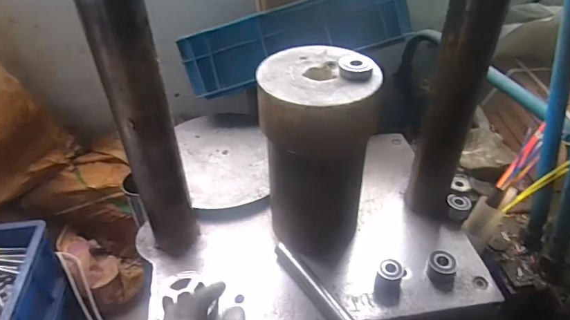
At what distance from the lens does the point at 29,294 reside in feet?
2.660

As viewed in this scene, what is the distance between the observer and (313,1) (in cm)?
78.6

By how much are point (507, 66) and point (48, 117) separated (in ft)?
4.025

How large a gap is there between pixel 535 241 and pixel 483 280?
0.202 m

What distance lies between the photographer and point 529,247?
707mm

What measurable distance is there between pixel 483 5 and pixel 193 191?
0.490m

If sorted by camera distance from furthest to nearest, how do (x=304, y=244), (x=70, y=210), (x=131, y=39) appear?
(x=70, y=210) → (x=304, y=244) → (x=131, y=39)

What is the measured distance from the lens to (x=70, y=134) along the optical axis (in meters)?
1.090

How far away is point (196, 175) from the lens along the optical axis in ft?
2.368

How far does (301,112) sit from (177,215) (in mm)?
249

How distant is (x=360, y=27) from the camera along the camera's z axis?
796 mm

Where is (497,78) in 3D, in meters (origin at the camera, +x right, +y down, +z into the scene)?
(0.378, -0.145, 0.740)

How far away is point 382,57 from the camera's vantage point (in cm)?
101.9

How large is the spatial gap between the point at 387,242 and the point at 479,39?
310 mm

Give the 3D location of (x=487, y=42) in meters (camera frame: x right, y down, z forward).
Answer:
(0.237, -0.138, 0.488)

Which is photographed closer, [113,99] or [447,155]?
[113,99]

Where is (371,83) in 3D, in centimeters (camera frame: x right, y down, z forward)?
(9.9, -8.7, 48.1)

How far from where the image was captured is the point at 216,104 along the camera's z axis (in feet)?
3.981

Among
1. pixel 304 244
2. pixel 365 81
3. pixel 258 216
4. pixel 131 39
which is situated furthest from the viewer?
pixel 258 216

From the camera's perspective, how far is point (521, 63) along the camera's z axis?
111.5 cm

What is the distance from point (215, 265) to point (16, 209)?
71.3cm

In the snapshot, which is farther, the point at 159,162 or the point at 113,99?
the point at 159,162
